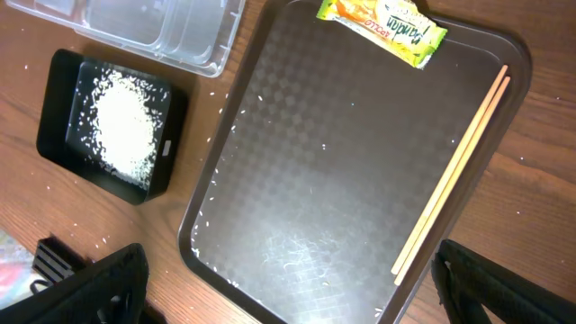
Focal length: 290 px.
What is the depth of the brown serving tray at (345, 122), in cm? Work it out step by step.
Actual size ≈ 30.7 cm
Opposite edges: (222, 118), (462, 207)
Size in the image = √((462 - 222)² + (207 - 118)²) = 256 px
Depth = focal length × actual size / size in the image = 290 × 30.7 / 256 = 34.8 cm
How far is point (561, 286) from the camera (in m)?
0.27
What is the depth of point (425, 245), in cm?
31.2
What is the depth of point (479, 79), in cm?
29.3
